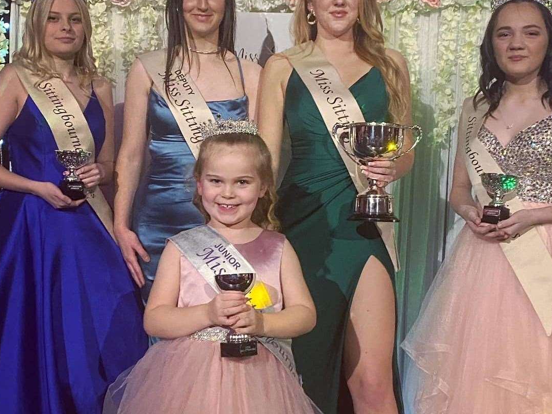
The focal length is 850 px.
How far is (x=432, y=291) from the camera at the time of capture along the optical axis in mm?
2518

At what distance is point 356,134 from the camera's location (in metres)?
2.29

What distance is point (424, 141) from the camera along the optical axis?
3.22 metres

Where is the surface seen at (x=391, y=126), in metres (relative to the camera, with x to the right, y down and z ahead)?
(0.31, -0.21, 2.26)

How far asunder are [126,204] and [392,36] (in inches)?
50.8

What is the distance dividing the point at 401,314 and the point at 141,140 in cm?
128

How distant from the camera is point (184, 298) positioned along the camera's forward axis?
206 cm

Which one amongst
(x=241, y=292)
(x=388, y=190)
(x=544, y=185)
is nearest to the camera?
(x=241, y=292)

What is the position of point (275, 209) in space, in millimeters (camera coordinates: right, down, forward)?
(-1, 8, 2527)

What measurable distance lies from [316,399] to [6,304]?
3.04 ft

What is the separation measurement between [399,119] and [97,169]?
907 millimetres

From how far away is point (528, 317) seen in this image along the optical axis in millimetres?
2313

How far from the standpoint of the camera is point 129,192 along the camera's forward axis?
256cm

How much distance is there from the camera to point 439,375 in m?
2.35

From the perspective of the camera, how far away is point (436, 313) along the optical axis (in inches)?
96.3

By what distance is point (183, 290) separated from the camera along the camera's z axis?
2.06 meters

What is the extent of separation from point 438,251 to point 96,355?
56.4 inches

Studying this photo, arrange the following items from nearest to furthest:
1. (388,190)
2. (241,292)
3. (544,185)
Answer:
(241,292) → (544,185) → (388,190)

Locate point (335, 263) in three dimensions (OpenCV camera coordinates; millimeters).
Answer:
(171, 163, 2440)

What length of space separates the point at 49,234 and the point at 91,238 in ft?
0.40

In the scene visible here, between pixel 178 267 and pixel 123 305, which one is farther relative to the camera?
pixel 123 305

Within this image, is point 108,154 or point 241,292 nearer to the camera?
point 241,292

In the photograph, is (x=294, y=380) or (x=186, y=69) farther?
(x=186, y=69)
